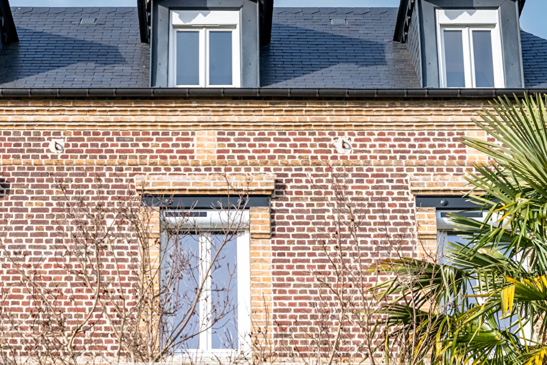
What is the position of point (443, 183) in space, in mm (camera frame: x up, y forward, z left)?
(-12, 13714, -2198)

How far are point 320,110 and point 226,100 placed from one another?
1253 millimetres

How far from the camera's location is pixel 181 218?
459 inches

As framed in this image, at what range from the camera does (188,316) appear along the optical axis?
32.6ft

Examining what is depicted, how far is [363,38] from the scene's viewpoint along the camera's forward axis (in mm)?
16015

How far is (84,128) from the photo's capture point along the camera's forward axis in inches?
542

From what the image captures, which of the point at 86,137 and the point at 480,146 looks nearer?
the point at 480,146

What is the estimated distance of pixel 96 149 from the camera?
13694 mm

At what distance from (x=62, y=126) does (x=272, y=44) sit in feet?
11.7

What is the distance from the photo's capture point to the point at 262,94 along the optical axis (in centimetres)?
1388

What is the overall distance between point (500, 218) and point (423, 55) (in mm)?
4433

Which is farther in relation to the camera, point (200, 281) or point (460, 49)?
point (460, 49)

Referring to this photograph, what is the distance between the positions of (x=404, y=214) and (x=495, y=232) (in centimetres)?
315

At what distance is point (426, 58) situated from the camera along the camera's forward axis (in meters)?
14.5

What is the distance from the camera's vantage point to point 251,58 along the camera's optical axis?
1427 centimetres

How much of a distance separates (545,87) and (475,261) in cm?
440

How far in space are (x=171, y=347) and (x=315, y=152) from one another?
392 cm

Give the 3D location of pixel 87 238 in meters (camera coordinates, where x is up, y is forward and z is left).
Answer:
(-0.56, 10.46, 1.86)

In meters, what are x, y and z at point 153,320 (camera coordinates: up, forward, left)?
(-1.67, 12.71, 1.45)

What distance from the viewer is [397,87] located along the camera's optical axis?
1412cm

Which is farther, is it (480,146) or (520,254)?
(520,254)
